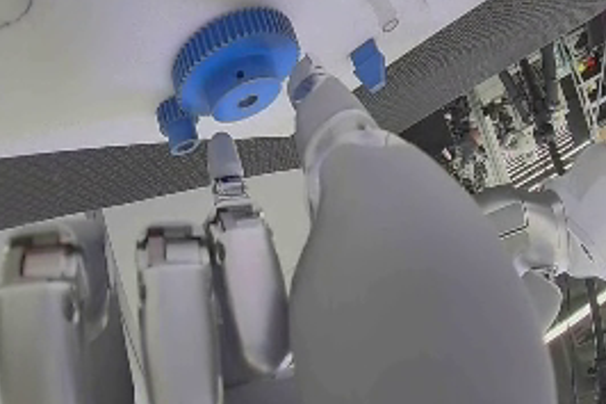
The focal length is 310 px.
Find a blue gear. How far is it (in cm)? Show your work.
Position in the image: (235, 62)
Endpoints: (176, 96), (294, 36)
Size in the image = √((294 − 176)² + (96 − 36)²) = 132 px
Real size ≈ 5.6 cm
Depth = focal length × real size ÷ size in the image = 310 × 5.6 ÷ 132 = 13.2 cm
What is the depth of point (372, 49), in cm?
19.0
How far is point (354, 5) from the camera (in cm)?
14.9
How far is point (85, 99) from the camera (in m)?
0.12
